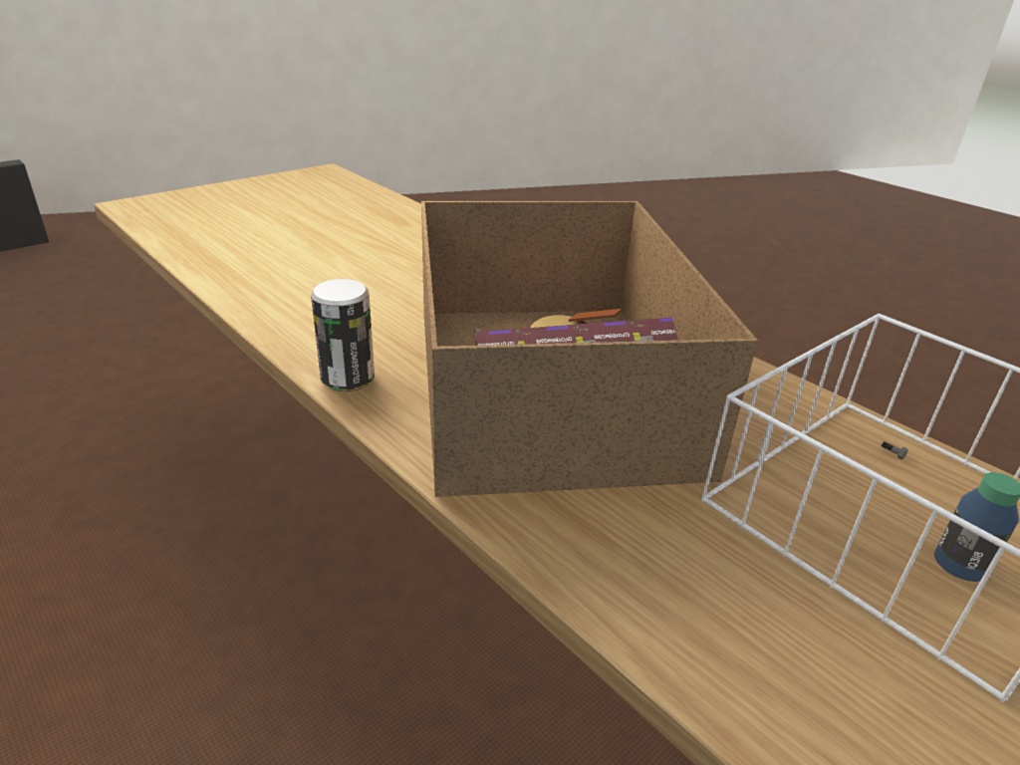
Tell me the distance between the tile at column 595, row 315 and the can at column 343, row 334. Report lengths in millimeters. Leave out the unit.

328

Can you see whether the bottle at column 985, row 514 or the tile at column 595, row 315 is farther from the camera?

tile

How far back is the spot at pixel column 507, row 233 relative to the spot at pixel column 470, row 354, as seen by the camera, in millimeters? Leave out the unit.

362

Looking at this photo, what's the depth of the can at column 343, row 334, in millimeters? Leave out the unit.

817

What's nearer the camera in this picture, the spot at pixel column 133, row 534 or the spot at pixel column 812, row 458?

spot at pixel column 812, row 458

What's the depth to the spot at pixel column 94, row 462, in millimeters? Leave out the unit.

1969

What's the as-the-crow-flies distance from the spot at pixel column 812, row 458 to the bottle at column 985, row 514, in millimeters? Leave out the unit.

194

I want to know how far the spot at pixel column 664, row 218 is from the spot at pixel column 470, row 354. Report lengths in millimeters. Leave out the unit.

3502

